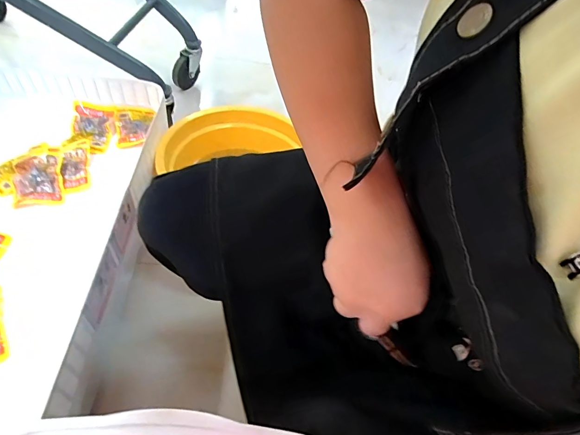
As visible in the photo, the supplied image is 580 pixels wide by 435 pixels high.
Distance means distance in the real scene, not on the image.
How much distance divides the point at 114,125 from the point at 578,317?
760mm

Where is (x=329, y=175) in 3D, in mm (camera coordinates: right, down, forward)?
(26, -28, 257)

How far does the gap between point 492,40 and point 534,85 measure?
2.6cm

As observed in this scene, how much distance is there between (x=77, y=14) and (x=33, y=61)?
0.243 meters

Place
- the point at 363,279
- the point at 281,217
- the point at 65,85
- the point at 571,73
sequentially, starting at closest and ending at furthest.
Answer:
the point at 571,73 → the point at 363,279 → the point at 281,217 → the point at 65,85

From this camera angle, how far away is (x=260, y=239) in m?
0.409

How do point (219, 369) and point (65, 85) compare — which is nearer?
point (219, 369)

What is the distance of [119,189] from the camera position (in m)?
0.652

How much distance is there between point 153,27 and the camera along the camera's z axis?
1042 mm

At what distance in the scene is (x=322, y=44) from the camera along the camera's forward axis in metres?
0.262

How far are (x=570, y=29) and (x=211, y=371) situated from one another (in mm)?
580

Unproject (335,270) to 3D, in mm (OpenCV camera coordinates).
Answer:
(34, 41, 285)

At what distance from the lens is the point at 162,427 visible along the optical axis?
1.051ft

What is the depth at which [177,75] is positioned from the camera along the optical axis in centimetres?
96.8

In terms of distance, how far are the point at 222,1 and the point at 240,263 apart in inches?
51.18

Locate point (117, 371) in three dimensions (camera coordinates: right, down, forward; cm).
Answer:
(-26.7, 23.9, 54.5)

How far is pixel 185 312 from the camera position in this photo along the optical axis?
610 millimetres

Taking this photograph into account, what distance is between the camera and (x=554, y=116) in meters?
0.146

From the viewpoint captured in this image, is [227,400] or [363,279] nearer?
[363,279]

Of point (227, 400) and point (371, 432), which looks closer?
point (371, 432)

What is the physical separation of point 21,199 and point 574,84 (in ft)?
2.293

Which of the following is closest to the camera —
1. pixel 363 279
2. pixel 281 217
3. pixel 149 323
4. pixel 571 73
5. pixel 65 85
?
pixel 571 73

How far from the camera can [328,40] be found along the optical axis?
10.25 inches
